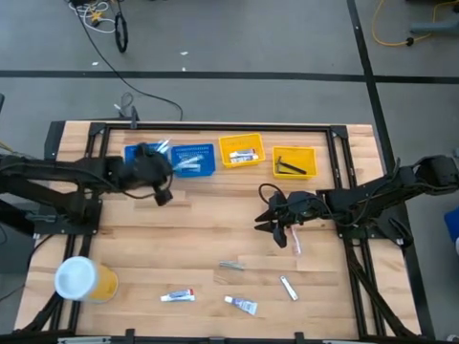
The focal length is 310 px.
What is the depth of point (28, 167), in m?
0.675
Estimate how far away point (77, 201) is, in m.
0.913
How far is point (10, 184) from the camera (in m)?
0.739
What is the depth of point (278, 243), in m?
0.857
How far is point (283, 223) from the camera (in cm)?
89.6
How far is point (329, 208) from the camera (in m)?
0.827
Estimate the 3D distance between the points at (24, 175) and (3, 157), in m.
0.061
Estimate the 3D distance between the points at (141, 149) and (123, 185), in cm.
13.6
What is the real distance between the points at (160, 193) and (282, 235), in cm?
35.9
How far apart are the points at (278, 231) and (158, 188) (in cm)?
35.6
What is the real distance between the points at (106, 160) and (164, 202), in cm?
18.7
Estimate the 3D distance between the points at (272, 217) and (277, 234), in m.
0.118
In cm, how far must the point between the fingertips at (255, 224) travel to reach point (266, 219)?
3.7
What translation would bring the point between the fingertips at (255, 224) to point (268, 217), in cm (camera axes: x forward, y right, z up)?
-0.3, 3.9, 2.2
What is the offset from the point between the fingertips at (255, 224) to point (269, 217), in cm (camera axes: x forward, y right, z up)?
-0.4, 4.2, 2.2
